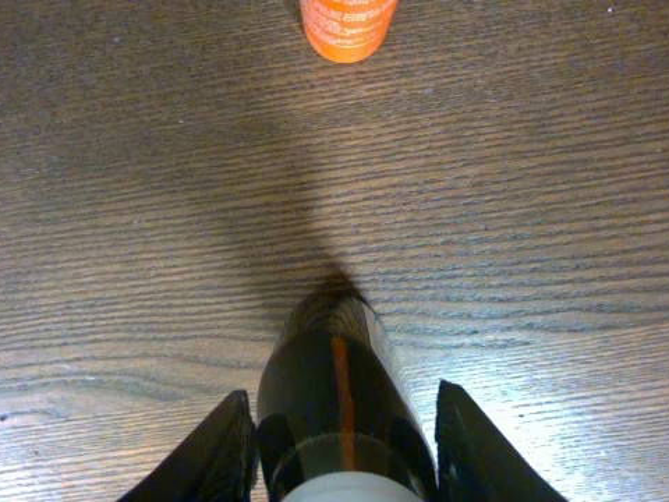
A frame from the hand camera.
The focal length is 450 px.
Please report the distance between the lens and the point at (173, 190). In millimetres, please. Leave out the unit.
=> 153
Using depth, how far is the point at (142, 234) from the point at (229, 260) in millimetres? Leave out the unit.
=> 31
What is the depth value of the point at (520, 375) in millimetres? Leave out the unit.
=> 165
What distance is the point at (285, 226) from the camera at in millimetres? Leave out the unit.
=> 155
